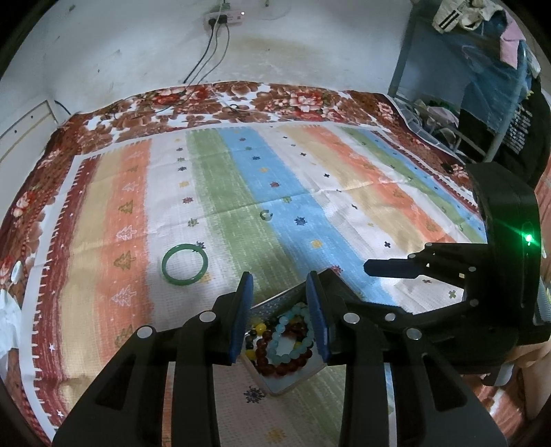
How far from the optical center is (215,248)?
0.326 m

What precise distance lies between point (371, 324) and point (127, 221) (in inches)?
16.38

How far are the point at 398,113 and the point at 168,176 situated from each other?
52.93 inches

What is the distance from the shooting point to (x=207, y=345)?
2.62 inches

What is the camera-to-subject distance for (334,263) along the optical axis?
33.8 centimetres

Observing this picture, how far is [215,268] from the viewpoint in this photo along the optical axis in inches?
11.87

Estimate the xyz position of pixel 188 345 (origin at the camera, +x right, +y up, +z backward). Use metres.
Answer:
(-0.033, -0.042, -0.062)

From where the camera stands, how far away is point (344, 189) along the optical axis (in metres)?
0.492

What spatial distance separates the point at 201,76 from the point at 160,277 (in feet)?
3.286

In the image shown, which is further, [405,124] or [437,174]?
[405,124]

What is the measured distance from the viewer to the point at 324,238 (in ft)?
1.232

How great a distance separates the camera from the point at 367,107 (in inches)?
40.75

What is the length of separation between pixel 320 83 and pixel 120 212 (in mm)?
1209

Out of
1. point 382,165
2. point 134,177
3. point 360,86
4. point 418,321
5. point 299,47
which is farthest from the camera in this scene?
point 360,86

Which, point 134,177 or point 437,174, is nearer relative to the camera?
point 134,177

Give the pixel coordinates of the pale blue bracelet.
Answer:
(289,332)

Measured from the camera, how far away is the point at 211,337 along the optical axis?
2.80 inches

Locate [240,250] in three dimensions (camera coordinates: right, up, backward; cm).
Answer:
(-6.2, -3.7, -33.0)
